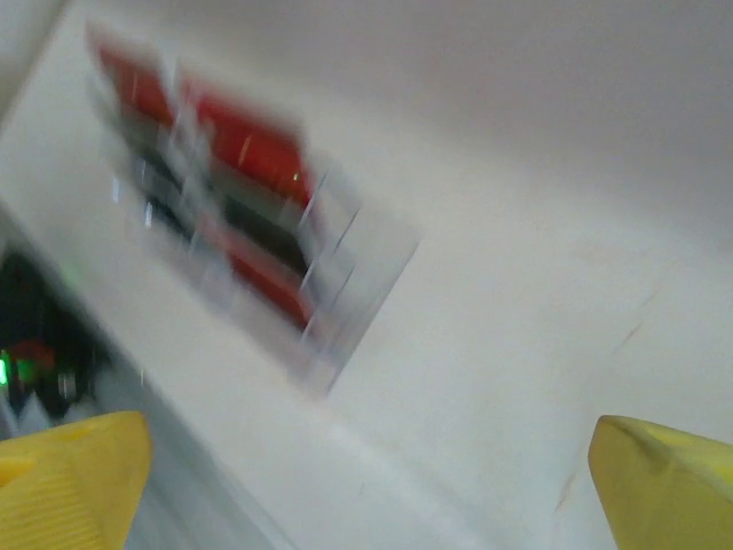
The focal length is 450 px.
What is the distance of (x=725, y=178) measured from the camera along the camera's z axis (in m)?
0.194

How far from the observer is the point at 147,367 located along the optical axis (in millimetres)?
334

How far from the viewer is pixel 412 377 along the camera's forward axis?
0.782 ft

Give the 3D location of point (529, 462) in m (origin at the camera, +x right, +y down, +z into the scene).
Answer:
(0.076, 0.086, 0.204)

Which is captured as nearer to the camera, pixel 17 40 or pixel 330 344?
pixel 330 344

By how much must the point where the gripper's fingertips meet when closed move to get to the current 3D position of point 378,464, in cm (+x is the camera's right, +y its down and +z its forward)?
(0.6, 6.6, 14.3)

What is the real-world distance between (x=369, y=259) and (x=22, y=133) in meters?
0.494

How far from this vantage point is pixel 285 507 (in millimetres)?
256

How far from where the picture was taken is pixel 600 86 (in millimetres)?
227

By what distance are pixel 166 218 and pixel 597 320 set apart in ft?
0.928

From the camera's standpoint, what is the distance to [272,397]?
27.7cm

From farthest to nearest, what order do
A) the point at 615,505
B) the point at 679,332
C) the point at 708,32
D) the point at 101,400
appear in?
the point at 101,400, the point at 708,32, the point at 679,332, the point at 615,505

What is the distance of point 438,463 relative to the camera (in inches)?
8.77

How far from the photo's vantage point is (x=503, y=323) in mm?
223

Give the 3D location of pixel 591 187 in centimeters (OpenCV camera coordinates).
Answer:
(11.1, -4.3, 21.8)

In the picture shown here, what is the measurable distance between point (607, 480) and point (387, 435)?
159 millimetres

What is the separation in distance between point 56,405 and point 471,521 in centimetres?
33.8

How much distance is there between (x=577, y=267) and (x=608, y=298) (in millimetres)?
20

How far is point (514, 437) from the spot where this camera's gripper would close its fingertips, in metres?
0.141

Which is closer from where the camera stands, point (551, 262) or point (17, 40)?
point (551, 262)

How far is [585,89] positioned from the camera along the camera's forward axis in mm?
230

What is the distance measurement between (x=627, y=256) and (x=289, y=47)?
0.907ft

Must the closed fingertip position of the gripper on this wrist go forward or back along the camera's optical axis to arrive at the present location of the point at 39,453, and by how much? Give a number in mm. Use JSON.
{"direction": "back", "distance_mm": 21}

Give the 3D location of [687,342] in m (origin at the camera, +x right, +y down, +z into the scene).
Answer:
(0.136, 0.028, 0.187)

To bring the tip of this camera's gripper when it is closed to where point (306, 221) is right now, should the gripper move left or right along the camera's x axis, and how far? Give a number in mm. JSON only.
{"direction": "left", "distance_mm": 26}

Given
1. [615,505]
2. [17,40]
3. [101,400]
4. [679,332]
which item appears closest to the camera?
[615,505]

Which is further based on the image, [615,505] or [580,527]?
[580,527]
